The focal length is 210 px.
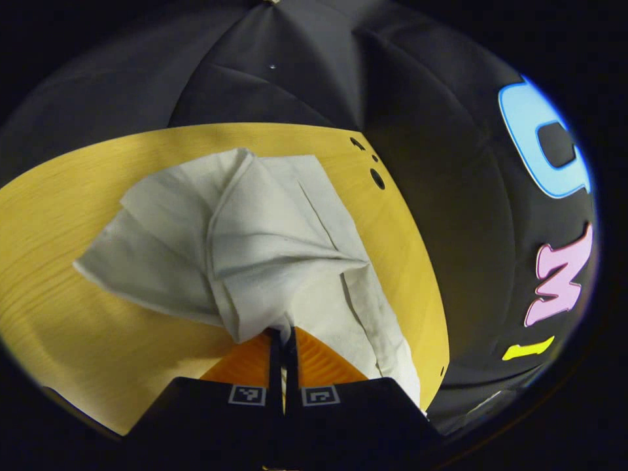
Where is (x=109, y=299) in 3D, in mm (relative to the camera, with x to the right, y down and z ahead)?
(-111, 41, 68)

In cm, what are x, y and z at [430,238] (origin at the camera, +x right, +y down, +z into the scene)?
(33.2, 0.8, 52.8)

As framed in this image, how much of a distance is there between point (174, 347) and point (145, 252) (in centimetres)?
6.7

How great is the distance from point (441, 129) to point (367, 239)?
34.8 centimetres

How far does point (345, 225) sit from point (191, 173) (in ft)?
0.58

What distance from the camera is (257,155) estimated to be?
191mm

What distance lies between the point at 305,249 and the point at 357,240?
10.4 centimetres

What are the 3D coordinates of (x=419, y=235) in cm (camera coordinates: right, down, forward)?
(29.7, -0.2, 53.3)

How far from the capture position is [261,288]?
12.2 centimetres

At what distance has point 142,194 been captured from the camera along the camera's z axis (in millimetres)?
96

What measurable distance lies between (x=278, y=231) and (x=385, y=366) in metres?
0.22

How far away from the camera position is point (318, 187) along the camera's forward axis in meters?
0.24

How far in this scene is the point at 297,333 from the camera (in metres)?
0.12

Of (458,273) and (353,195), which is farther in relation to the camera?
(458,273)

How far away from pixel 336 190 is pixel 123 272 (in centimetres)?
25.5

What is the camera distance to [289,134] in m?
0.25

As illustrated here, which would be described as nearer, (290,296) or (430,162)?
(290,296)

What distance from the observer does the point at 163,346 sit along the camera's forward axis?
0.08 m

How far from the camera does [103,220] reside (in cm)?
7.8

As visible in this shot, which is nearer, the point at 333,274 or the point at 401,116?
the point at 333,274

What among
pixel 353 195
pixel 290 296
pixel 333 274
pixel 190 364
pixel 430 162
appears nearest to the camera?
pixel 190 364

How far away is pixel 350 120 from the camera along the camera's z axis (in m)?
0.46

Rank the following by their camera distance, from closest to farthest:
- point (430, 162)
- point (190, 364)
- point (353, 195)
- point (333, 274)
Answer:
1. point (190, 364)
2. point (333, 274)
3. point (353, 195)
4. point (430, 162)
